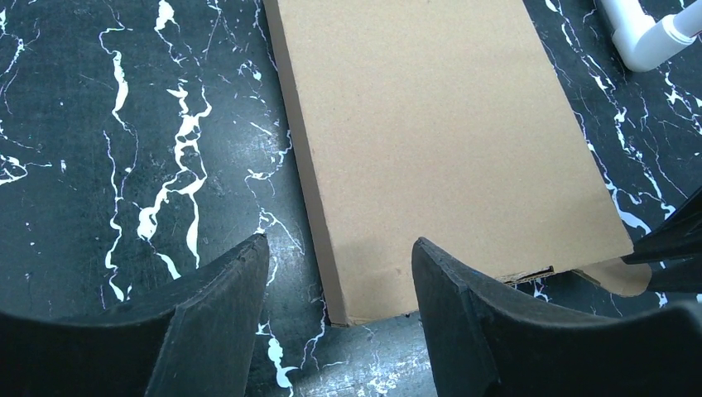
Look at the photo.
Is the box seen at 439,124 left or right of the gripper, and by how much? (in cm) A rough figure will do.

6 cm right

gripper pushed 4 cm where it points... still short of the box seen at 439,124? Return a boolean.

True

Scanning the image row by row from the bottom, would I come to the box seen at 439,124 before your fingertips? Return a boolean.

False

